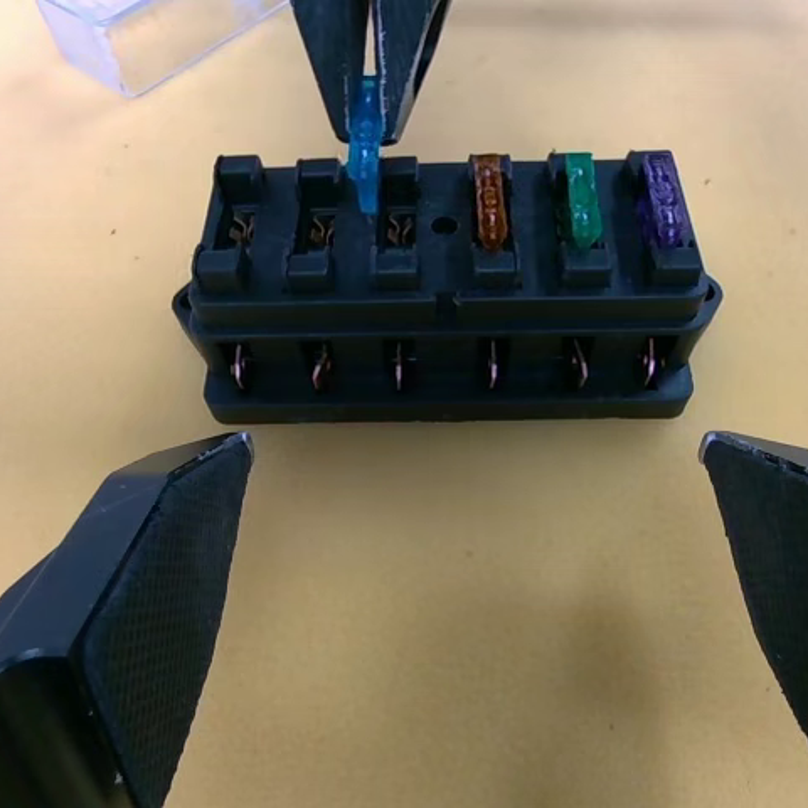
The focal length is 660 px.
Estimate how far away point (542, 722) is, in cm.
10.2
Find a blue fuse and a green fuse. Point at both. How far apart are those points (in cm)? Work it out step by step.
Blue fuse: at (366, 125), depth ≈ 10.5 cm
Green fuse: at (581, 201), depth ≈ 11.5 cm
Gap across the image ≈ 3.8 cm
Depth gap = 11.5 − 10.5 = 1.0 cm
Total distance = √(gap across the image² + depth gap²) = √(3.8² + 1.0²) = 3.9 cm
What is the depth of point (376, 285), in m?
0.11
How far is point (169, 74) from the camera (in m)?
0.20
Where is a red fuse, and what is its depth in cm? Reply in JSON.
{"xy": [492, 223], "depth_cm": 11.3}
